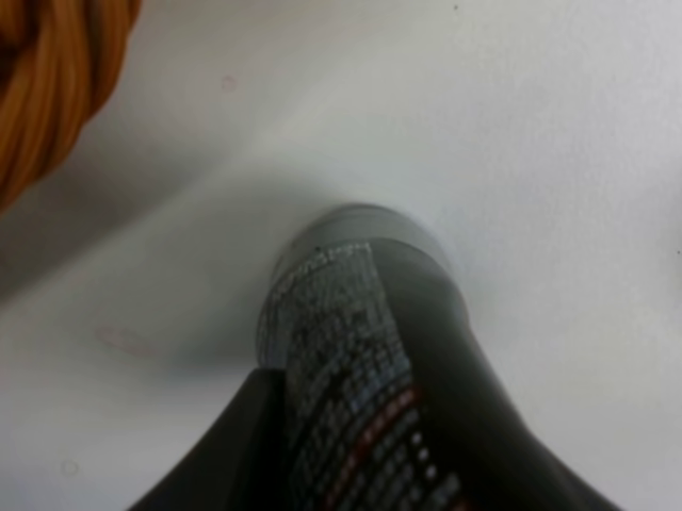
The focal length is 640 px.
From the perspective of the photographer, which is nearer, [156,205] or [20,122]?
[20,122]

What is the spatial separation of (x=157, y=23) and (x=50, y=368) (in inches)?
4.02

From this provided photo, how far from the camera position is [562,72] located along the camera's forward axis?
14.8 cm

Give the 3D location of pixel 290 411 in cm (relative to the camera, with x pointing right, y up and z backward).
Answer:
(-0.7, -2.1, -8.9)

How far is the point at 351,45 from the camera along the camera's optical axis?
15.1 centimetres

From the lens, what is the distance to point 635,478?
181 millimetres

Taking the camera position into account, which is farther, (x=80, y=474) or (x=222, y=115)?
(x=80, y=474)

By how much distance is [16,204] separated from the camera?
0.562 feet

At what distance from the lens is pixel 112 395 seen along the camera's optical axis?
188 mm

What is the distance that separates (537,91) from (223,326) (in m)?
0.101

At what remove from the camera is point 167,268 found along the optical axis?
17.4cm

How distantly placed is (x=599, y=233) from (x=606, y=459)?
0.066 m

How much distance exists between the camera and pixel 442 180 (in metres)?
0.159

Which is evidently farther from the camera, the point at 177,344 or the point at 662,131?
the point at 177,344

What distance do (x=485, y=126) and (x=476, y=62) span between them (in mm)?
15

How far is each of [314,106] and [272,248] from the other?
0.038 metres

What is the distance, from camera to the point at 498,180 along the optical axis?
0.158 meters

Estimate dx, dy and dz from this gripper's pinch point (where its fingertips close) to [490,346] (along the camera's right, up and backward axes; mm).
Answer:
(36, 7, -53)

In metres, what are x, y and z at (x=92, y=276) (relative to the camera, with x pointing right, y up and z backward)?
(-0.067, -0.004, -0.176)

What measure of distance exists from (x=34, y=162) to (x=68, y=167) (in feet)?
0.332

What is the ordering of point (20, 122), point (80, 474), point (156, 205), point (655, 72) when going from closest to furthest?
point (20, 122) < point (655, 72) < point (156, 205) < point (80, 474)

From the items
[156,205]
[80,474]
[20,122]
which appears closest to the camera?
[20,122]

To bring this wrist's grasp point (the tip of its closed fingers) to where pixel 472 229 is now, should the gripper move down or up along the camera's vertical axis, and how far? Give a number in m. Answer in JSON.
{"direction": "up", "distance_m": 0.038}

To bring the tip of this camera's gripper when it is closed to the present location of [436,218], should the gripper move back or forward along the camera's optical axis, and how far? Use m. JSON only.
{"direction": "forward", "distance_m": 0.043}

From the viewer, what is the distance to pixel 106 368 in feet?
0.609

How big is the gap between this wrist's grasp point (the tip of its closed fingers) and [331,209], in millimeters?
62

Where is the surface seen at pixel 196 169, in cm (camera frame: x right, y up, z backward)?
(-3.6, 2.3, -16.4)
